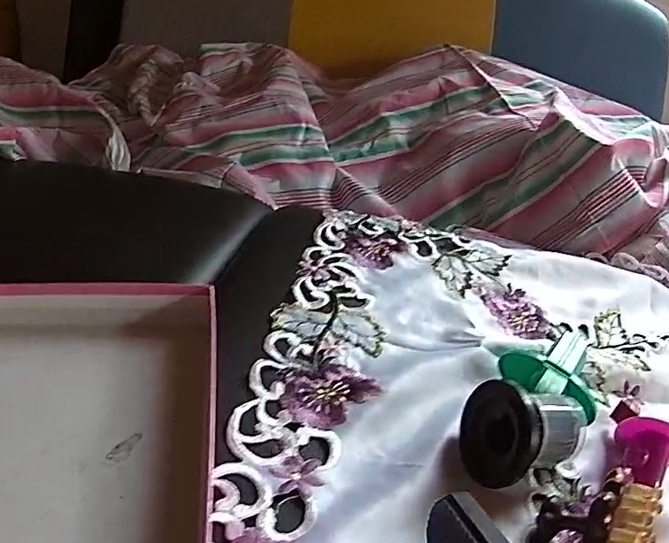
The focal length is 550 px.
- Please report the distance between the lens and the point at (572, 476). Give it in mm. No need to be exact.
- It's about 300 mm away.
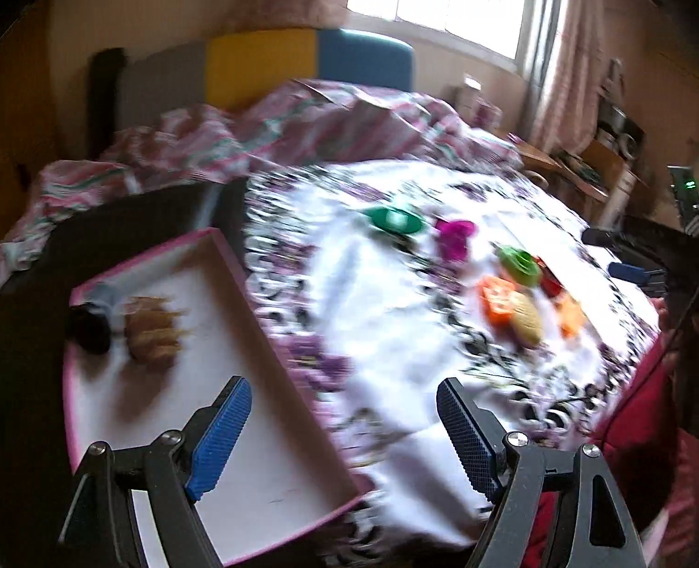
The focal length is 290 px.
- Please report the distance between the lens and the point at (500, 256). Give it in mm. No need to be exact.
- It's about 342 mm away.
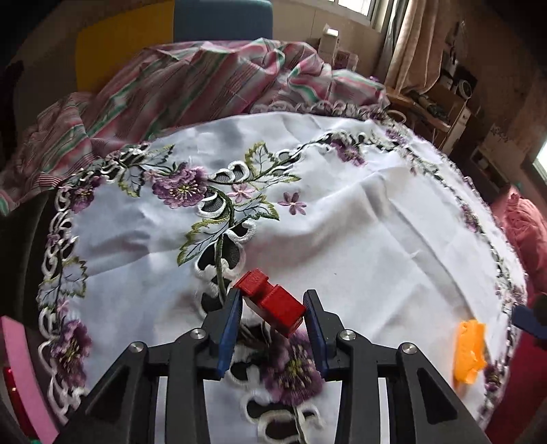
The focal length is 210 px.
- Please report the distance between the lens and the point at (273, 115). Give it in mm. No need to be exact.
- It's about 293 mm away.
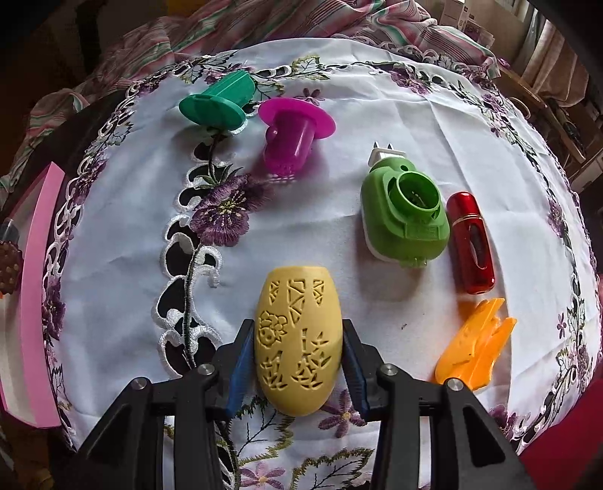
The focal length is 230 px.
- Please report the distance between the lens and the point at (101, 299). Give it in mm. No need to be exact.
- It's about 125 mm away.
